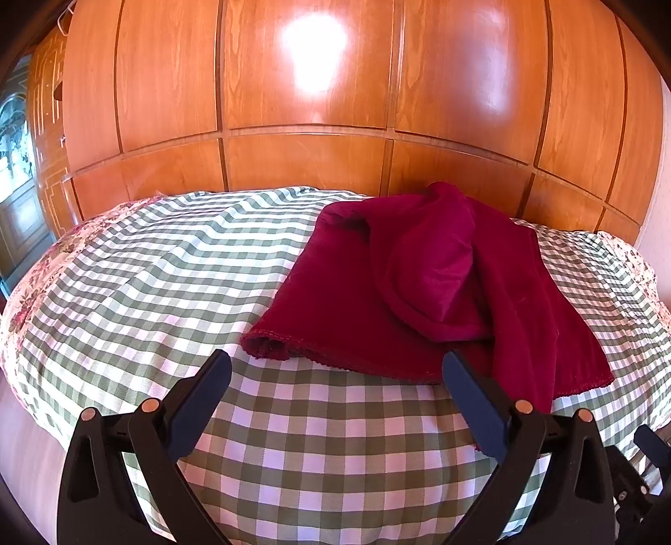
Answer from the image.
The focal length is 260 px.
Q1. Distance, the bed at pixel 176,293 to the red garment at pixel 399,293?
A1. roughly 25.1cm

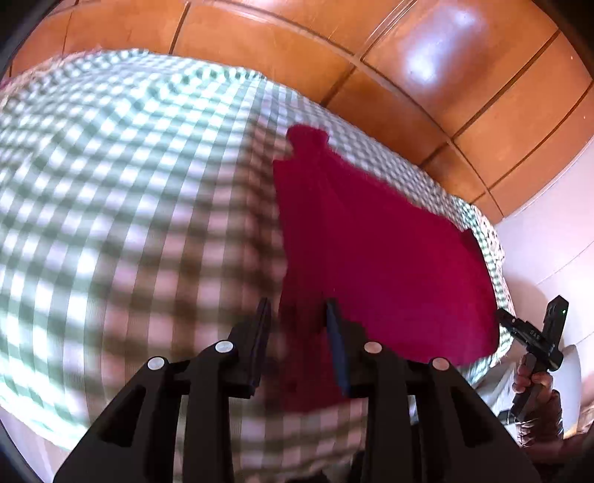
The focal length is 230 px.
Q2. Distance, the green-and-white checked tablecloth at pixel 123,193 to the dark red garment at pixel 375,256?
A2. roughly 22.8cm

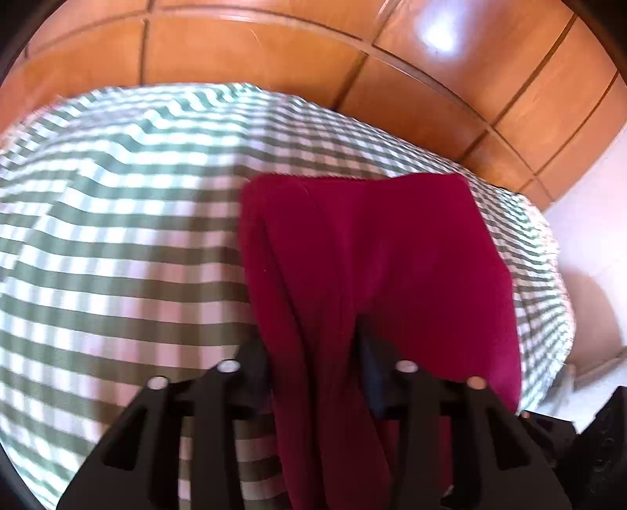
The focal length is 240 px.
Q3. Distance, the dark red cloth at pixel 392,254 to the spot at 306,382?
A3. roughly 9.4cm

